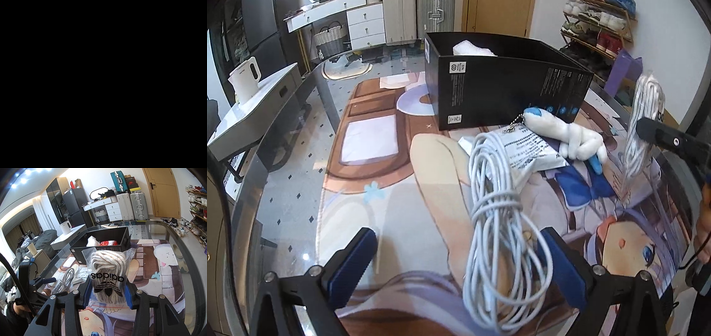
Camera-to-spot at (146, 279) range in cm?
It's 16.7 cm away.
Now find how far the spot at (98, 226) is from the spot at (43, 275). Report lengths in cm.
Just about 55.3 cm.
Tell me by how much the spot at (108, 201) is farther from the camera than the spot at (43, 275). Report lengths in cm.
Roughly 123.1 cm.
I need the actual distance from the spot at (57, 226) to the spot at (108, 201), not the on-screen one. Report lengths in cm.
That's roughly 237.3 cm.
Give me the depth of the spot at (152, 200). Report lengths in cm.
147.1 cm from the camera.
